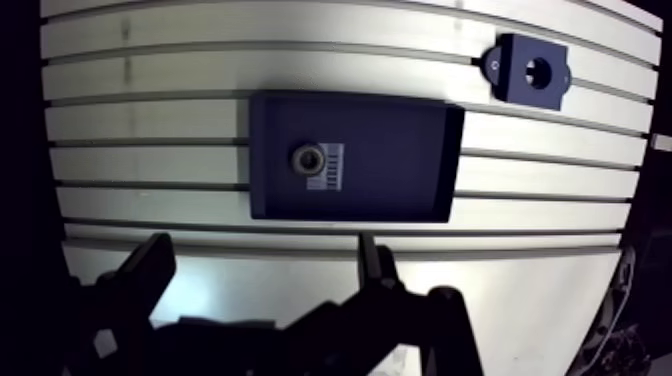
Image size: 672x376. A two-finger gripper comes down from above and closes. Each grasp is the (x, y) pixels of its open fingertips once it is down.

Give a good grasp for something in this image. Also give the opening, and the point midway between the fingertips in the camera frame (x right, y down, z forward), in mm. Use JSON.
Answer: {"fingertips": [[517, 109], [525, 30]], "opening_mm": 90, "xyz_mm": [207, -140, 365]}

